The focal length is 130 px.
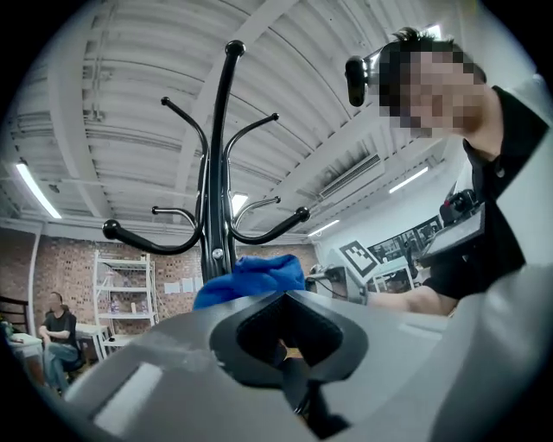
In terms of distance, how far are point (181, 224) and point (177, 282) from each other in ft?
3.968

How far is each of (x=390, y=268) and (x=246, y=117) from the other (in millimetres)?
3647

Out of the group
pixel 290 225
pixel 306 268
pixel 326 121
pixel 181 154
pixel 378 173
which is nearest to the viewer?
pixel 290 225

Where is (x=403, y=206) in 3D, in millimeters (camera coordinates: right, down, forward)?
(3916, -626, 3314)

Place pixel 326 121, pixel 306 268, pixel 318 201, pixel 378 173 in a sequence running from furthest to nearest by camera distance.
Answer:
pixel 306 268, pixel 318 201, pixel 378 173, pixel 326 121

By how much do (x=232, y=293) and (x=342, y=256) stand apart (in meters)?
0.144

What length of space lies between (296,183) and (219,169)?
2154 millimetres

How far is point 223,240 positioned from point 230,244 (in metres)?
0.014

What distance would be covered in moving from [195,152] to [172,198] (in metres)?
1.153

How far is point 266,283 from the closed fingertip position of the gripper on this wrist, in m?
0.027

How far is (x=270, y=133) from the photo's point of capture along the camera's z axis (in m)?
1.512

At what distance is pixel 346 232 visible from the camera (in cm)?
473.7

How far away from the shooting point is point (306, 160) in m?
2.051

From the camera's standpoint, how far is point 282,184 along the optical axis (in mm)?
2443

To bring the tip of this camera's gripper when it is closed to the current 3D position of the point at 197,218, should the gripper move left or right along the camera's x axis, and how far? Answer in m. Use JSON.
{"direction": "left", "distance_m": 0.125}

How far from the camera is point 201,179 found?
0.621 ft

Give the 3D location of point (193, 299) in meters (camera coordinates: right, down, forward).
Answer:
(-1.829, 1.531, 2.233)

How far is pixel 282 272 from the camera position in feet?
0.447

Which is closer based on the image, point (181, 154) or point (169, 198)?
point (181, 154)

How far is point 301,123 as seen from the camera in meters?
1.460

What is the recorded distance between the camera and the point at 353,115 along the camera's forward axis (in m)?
1.400

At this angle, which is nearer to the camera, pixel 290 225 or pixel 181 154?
pixel 290 225

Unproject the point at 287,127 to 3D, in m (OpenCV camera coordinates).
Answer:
(0.075, -1.302, 1.485)

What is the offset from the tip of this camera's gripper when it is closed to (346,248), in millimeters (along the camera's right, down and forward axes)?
(89, -20, 72)

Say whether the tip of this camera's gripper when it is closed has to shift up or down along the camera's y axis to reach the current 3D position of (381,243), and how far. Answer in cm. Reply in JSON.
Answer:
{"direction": "down", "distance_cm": 54.6}

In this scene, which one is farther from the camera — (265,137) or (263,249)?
(263,249)

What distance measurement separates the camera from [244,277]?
0.125m
